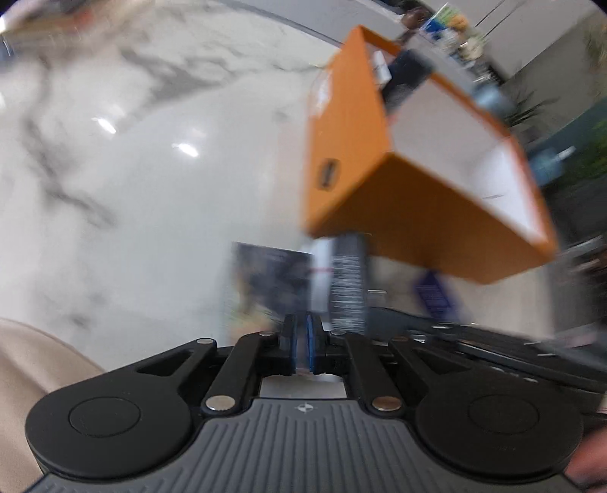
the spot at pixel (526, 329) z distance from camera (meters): 0.354
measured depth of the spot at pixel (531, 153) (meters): 1.821
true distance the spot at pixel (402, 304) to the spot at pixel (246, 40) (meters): 0.389
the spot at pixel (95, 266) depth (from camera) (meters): 0.154
